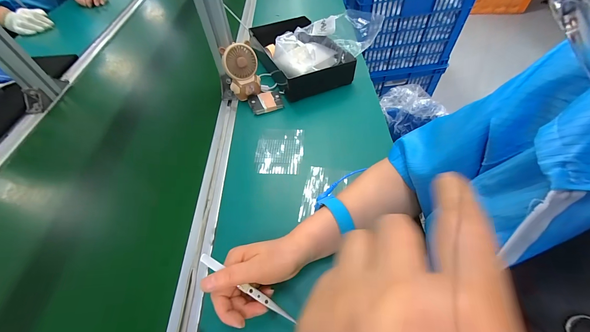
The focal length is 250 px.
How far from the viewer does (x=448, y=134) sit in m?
0.282

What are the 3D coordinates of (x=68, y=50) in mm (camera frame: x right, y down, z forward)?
(-772, -393, 857)

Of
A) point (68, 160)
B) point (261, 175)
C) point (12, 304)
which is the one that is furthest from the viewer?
point (68, 160)

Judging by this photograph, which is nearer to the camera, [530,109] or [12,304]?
[530,109]

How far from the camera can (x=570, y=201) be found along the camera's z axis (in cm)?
14.4

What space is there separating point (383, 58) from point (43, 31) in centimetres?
121.5

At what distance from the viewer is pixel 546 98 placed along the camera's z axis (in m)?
0.190

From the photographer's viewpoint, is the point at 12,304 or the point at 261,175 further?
the point at 12,304

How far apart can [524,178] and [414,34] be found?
3.401ft

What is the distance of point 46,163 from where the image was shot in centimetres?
58.4

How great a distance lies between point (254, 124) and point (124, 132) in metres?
0.399

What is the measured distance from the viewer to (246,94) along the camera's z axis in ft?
1.711

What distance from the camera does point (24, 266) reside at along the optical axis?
0.537 meters

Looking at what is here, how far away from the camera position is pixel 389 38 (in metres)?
1.021

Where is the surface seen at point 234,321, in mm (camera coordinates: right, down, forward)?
(-60, 155, 250)

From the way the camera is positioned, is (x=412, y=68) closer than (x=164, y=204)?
No

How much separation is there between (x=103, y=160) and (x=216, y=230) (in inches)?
18.82

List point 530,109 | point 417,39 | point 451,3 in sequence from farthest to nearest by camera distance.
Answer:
point 417,39 → point 451,3 → point 530,109

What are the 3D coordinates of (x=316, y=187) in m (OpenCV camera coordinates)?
(0.035, 0.036, 0.412)

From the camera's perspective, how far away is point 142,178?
69.7 centimetres

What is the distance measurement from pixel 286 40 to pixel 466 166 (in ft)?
1.431

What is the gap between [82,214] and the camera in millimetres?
621

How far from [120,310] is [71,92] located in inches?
21.21
